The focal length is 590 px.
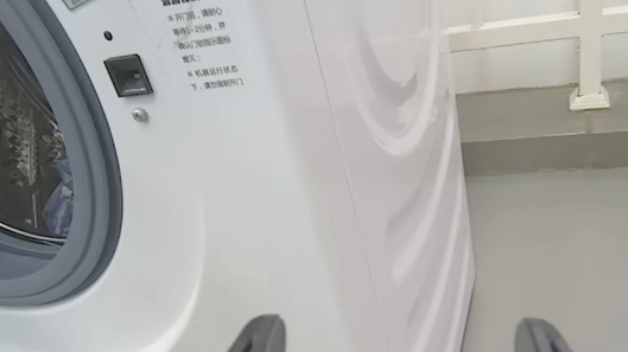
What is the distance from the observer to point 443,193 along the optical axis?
601 mm

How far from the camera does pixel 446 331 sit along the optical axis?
611 millimetres

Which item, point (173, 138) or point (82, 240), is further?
point (82, 240)

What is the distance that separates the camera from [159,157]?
36.1cm

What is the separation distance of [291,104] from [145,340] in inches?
9.92

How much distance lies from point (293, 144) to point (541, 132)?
2.663ft

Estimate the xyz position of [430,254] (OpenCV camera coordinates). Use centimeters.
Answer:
(11.2, 7.4, 54.4)

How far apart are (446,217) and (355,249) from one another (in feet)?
0.911

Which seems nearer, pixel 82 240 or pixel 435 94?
pixel 82 240

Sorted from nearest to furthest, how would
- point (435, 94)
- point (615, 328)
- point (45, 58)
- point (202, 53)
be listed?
point (202, 53) < point (45, 58) < point (435, 94) < point (615, 328)

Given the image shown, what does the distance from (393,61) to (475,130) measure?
2.166 ft

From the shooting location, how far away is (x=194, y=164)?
33.1 centimetres

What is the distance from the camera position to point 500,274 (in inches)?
31.83

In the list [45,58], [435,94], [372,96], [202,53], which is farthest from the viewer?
[435,94]

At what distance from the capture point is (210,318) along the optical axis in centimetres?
39.1

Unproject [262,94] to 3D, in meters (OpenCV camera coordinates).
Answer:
(-0.024, -0.040, 0.296)

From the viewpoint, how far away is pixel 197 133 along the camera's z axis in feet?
1.049

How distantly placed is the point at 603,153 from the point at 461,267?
44.3 cm

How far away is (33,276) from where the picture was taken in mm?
457

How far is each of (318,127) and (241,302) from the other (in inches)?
5.06

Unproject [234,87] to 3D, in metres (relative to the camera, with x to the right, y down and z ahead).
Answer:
(-0.038, -0.044, 0.299)

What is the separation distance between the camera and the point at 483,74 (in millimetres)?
1159
